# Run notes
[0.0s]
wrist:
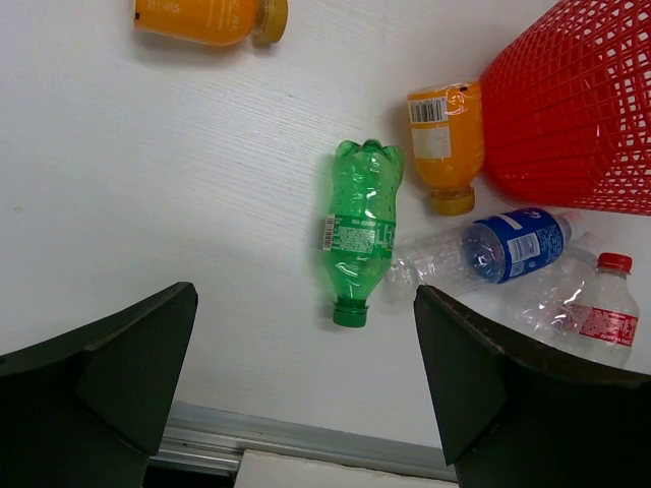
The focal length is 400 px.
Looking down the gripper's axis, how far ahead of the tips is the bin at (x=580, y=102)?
18.0 cm

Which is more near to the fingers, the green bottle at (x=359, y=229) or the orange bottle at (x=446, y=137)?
The green bottle

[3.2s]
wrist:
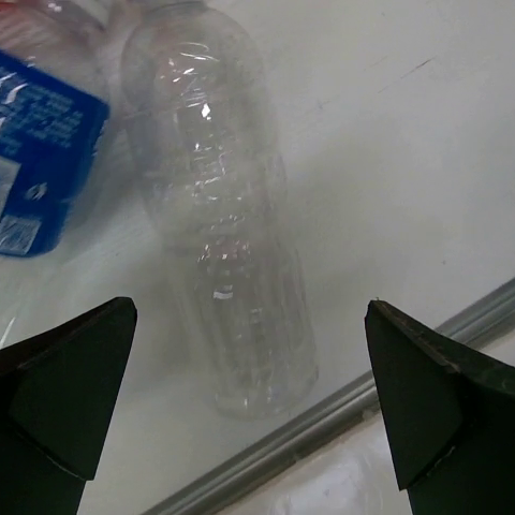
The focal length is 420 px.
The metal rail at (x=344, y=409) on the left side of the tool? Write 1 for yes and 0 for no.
0

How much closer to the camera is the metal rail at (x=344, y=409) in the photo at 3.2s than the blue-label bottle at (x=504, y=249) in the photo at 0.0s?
7.0 cm

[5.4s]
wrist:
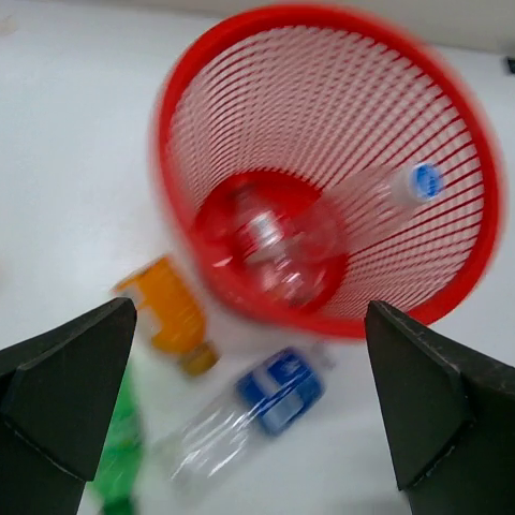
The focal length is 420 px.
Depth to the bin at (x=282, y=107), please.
43.0 cm

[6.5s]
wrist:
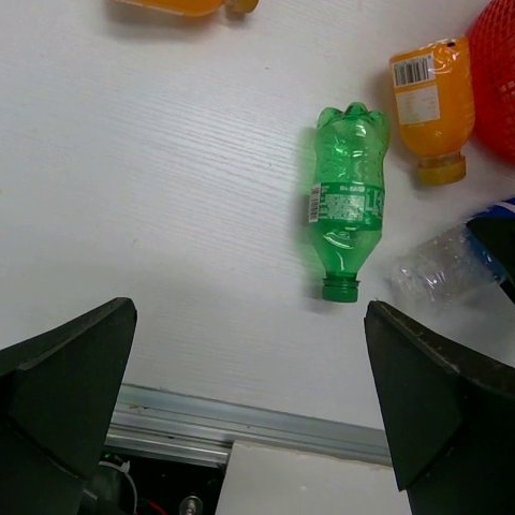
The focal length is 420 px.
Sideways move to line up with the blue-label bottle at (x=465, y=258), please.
20.0 cm right

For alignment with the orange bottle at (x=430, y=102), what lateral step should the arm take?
13.8 cm right

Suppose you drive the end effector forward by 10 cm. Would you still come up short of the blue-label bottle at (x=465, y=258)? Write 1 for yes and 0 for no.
1

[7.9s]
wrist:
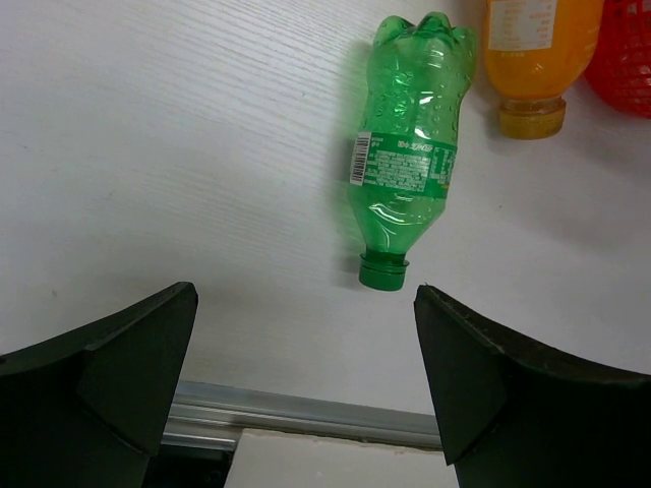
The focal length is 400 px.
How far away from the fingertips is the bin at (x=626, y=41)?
26.6 cm

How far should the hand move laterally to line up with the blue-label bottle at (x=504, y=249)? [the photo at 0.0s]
17.1 cm right

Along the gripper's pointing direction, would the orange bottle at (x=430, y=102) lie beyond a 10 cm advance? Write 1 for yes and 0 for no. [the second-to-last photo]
1

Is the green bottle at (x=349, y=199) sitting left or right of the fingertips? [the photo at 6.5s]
Right

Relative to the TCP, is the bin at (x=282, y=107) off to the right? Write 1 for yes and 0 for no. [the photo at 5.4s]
1

